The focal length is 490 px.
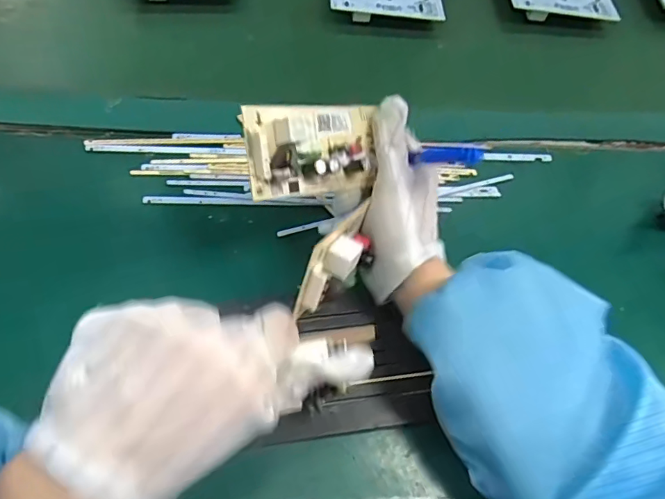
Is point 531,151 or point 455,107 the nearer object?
point 531,151

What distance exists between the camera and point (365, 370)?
215 millimetres

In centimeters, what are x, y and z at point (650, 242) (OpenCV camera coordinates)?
(26.7, -0.6, 43.8)

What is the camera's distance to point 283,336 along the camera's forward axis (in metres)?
0.22

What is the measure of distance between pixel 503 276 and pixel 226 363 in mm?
170

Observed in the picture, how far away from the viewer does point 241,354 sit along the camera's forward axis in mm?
197

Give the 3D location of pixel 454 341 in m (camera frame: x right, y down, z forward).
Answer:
(0.070, 0.053, 0.290)

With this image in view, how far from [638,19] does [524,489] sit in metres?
0.54

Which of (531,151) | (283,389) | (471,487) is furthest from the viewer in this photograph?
(531,151)

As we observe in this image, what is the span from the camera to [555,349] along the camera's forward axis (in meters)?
0.28

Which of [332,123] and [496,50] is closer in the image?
[332,123]

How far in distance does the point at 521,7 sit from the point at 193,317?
0.52 metres

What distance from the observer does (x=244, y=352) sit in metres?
0.20

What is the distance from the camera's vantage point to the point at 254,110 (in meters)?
0.29

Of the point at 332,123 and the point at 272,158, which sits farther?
the point at 332,123

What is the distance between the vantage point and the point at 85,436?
17.5 centimetres

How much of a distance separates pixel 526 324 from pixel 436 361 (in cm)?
5.4

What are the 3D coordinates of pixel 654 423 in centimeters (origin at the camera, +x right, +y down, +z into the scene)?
(16.9, 9.2, 27.4)

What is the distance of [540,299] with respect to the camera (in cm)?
28.7

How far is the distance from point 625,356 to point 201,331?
24.9cm

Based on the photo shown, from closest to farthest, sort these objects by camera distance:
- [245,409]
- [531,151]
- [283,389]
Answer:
1. [245,409]
2. [283,389]
3. [531,151]

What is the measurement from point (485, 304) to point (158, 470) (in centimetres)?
19.1

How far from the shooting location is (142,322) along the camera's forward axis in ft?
0.65
